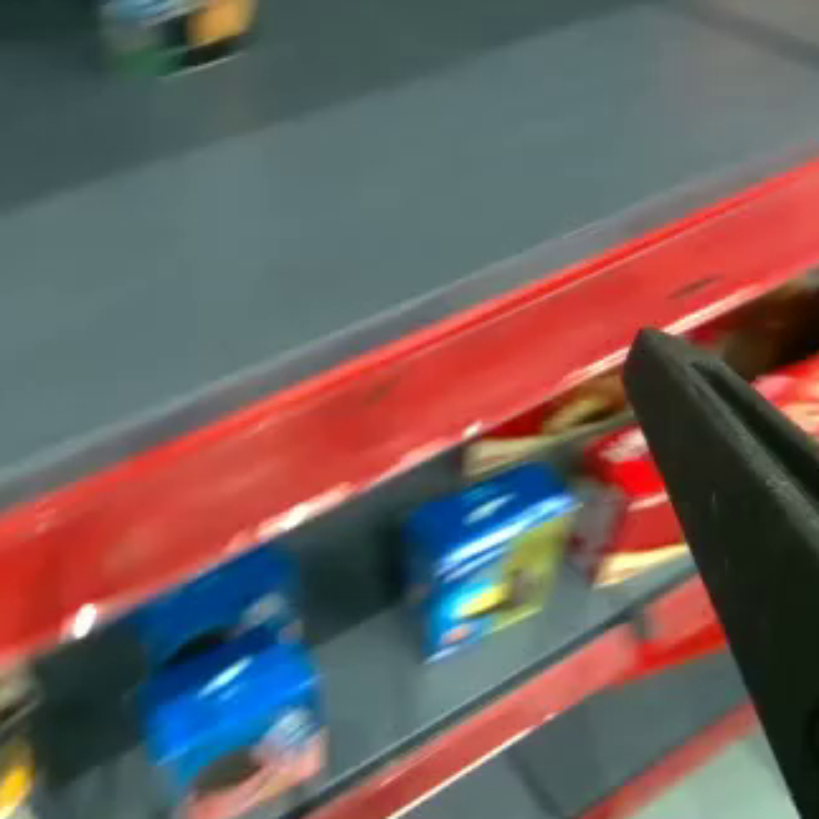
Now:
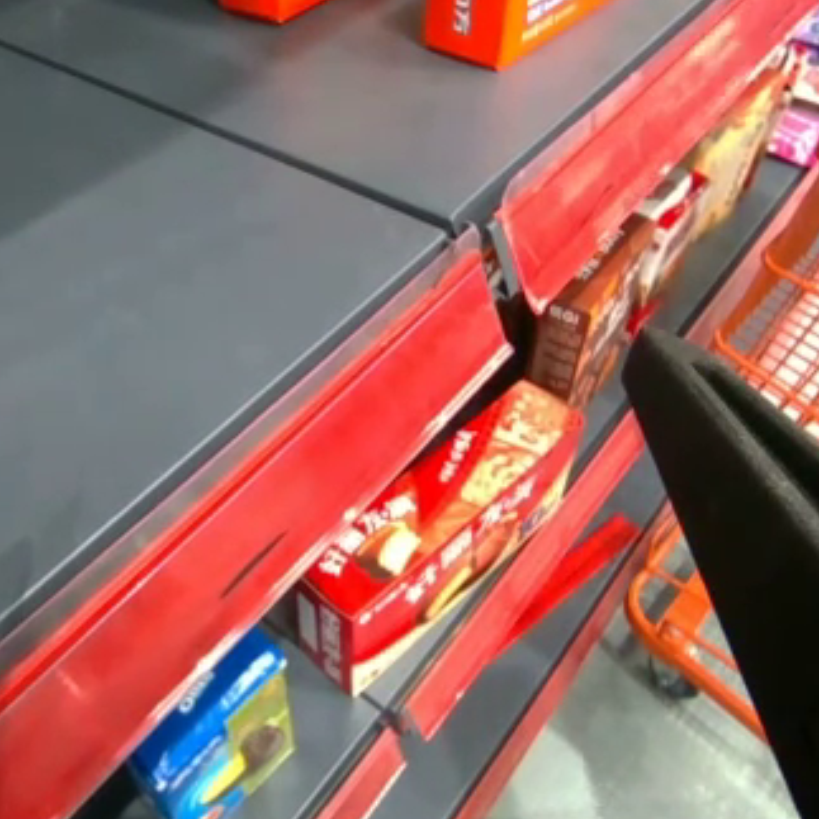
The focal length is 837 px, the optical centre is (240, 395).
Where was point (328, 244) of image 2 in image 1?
[786, 87]
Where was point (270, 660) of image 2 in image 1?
[550, 509]
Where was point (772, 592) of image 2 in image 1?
on the gripper
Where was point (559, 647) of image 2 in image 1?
hidden
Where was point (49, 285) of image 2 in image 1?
[547, 83]
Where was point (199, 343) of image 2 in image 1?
[676, 133]
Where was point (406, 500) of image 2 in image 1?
hidden
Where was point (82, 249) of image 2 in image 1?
[572, 65]
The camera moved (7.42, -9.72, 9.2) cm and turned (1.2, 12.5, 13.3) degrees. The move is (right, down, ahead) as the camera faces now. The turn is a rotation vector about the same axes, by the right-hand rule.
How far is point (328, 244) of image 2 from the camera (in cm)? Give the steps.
Same point in image 1: (786, 87)
Lens distortion: small
Corrected for the turn = (786, 87) rotated by (-1.2, -12.5, -13.3) degrees = (482, 50)
Shift in y = 50 - 244 = -194 px
Pixels from centre = 50 - 395 = -345 px
Depth = (focal length * move down - pixels from centre * move ahead) / shift = (837 * (-9.72) - (-345) * 9.2) / (-194) = (-8135.64 - (-3174)) / (-194) = -4961.64 / (-194) = 25.6 cm
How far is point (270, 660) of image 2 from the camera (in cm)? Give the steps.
Same point in image 1: (550, 509)
Lens distortion: small
Corrected for the turn = (550, 509) rotated by (-1.2, -12.5, -13.3) degrees = (375, 470)
Shift in y = 470 - 660 = -190 px
Pixels from centre = 470 - 395 = 75 px
Depth = (focal length * move down - pixels from centre * move ahead) / shift = (837 * (-9.72) - 75 * 9.2) / (-190) = (-8135.64 - 690) / (-190) = -8825.64 / (-190) = 46.5 cm
